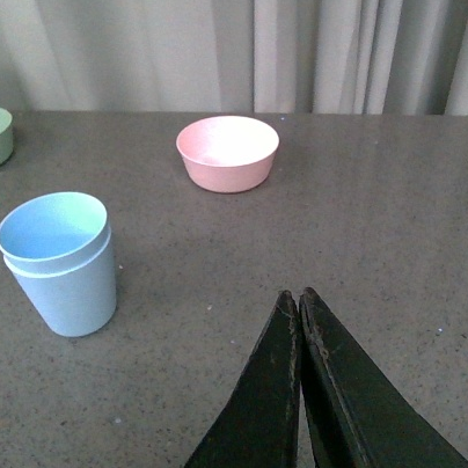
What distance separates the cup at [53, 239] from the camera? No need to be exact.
Approximately 37 centimetres
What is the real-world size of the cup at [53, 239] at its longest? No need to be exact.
Approximately 11 centimetres
